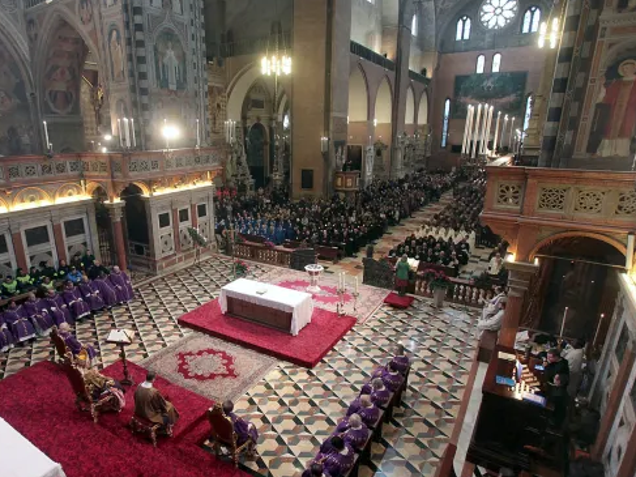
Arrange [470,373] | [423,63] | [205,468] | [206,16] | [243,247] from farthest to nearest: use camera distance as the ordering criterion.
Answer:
[423,63] → [206,16] → [243,247] → [470,373] → [205,468]

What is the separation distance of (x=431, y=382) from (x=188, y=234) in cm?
1145

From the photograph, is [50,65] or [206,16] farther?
[206,16]

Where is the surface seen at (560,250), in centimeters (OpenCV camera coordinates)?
(599, 32, 1130)

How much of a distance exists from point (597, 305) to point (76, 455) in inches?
490

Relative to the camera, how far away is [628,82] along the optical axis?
28.3 ft

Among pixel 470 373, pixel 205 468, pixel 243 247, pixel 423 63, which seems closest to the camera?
pixel 205 468

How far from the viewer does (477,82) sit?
43.3 m

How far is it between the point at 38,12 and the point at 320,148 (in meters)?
15.5

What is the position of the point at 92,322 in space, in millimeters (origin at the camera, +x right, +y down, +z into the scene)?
(-6853, 2536, 11969)

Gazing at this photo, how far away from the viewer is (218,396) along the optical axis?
880 cm

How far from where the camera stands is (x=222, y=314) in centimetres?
1248

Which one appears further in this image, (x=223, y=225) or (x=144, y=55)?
(x=223, y=225)

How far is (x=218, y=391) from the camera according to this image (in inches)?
354

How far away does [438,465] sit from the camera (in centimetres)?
743

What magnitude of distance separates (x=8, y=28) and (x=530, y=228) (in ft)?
71.7

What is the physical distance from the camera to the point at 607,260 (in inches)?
421

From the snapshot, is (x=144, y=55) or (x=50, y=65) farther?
(x=50, y=65)

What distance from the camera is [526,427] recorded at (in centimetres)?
773

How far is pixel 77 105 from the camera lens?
69.1ft

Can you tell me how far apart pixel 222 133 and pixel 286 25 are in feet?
27.4

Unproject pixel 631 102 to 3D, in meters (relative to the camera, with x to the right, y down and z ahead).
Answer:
(5.72, -2.48, 8.63)

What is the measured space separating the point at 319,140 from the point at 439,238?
10620mm
